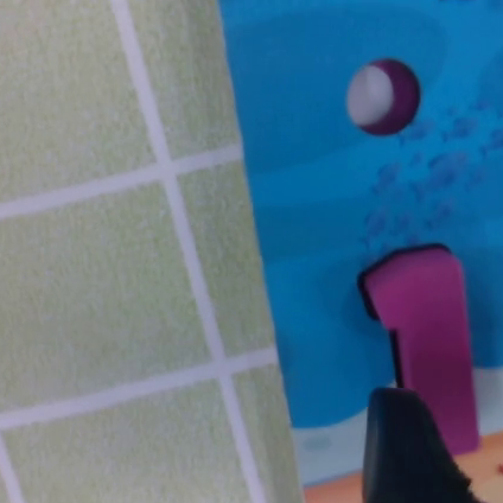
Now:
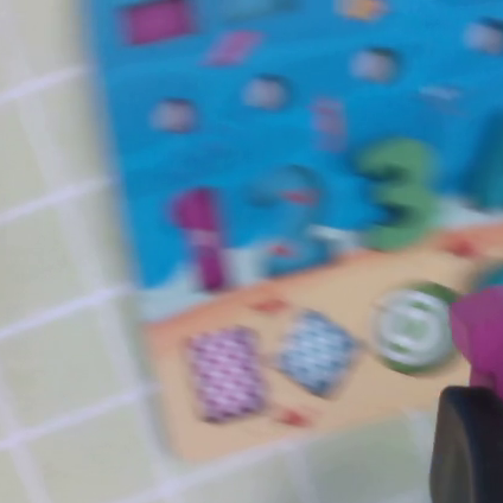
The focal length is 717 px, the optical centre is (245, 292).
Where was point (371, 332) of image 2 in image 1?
out of view
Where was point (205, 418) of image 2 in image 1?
out of view
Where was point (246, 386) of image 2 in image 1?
out of view
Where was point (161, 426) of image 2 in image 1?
out of view
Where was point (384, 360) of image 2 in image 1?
out of view
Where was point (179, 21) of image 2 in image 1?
out of view
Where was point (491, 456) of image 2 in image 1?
on the gripper
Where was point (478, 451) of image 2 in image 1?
on the gripper
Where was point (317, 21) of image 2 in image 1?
out of view
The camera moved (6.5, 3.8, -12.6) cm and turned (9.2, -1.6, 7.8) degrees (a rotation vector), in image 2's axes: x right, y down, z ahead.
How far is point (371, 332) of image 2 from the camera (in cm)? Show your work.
In image 1: out of view, so can't triangulate
Depth: about 25.5 cm
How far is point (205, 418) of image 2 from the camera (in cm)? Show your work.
In image 1: out of view, so can't triangulate
Depth: about 25.7 cm
